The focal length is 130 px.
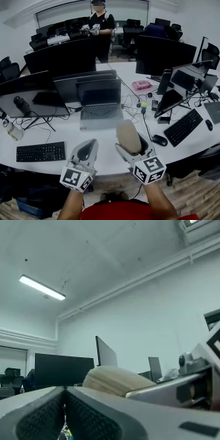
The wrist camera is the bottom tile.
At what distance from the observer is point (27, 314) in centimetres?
316.7

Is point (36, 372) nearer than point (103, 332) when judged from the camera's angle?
Yes

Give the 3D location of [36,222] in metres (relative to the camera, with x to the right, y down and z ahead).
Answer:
(-1.076, -1.869, 1.515)

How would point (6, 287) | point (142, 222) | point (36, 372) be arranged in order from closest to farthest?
point (36, 372) < point (142, 222) < point (6, 287)

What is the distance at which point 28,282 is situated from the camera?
2.033 m

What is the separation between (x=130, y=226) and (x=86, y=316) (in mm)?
2356

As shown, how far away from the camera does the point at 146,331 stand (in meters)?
2.811

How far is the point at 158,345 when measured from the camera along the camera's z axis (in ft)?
8.745

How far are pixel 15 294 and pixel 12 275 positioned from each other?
2.583 feet

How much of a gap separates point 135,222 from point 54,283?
2.292 m

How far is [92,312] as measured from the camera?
3.428 metres

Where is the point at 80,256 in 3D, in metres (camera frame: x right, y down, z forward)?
(-0.541, -1.587, 2.477)

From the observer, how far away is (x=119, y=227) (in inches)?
81.67

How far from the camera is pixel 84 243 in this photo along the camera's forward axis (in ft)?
7.315

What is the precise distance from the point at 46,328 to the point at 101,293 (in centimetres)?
202.0

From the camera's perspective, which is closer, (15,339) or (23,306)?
(15,339)

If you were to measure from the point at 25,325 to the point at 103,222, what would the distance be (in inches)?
124.05

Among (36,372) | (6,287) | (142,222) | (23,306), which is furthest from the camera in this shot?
(23,306)

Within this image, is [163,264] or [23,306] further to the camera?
[23,306]

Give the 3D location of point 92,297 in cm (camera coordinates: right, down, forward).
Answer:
(-42.9, -83.7, 331.9)

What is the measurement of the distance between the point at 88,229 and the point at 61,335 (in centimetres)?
293.2

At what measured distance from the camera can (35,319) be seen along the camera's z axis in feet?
11.043

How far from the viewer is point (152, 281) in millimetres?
2929
